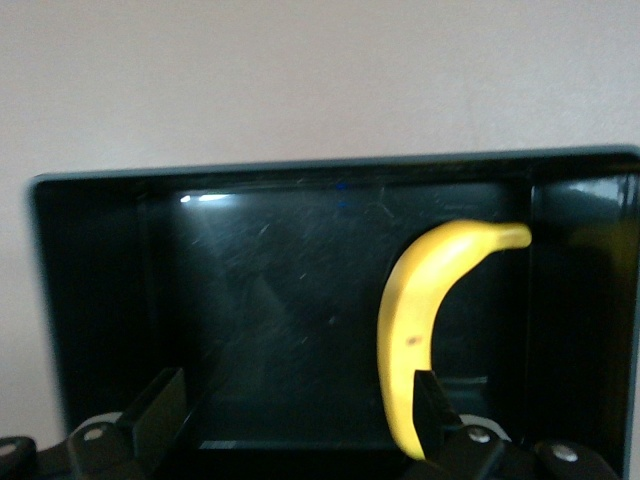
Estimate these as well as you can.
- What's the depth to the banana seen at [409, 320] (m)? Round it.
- 0.26 metres.
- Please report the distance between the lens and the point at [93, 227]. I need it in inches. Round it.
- 10 inches.
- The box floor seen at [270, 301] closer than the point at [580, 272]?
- No.
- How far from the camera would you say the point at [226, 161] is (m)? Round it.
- 0.29 metres.
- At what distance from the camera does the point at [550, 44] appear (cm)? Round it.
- 27 centimetres.
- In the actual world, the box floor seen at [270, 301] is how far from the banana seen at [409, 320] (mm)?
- 110 millimetres.
